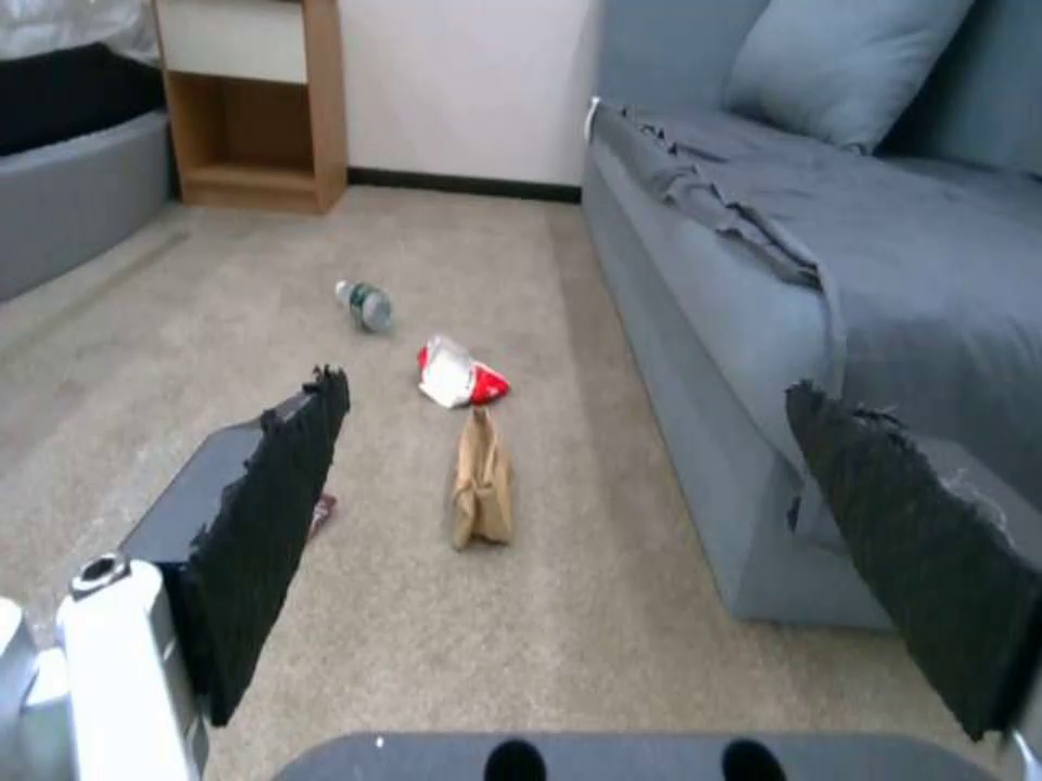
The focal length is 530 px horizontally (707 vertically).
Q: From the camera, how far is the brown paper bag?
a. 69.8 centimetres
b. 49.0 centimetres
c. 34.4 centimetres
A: a
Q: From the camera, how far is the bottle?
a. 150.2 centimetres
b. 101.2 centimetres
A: b
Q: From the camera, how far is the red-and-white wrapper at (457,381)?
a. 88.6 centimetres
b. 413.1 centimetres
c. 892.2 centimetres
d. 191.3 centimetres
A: a
